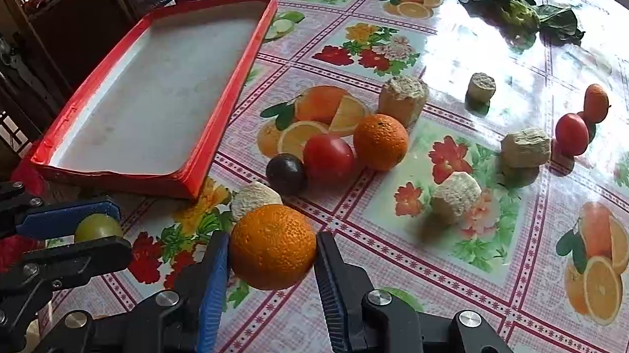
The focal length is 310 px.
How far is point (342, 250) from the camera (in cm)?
17.0
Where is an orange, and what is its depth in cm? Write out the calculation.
Location: (272, 243)
Edges: (229, 246), (316, 246)
Size in the image = 316 − 229 = 87 px
Real size ≈ 3.2 cm
Distance from the camera = focal length × real size / size in the image = 310 × 3.2 / 87 = 11.4 cm
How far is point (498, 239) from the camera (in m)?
0.146
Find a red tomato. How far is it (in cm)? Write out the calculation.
Location: (328, 157)
Edges: (303, 158), (354, 158)
Size in the image = 354 − 303 = 51 px
Real size ≈ 3.1 cm
Distance from the camera = focal length × real size / size in the image = 310 × 3.1 / 51 = 18.8 cm
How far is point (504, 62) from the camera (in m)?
0.236
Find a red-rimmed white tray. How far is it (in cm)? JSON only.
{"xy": [142, 125], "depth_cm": 28.2}
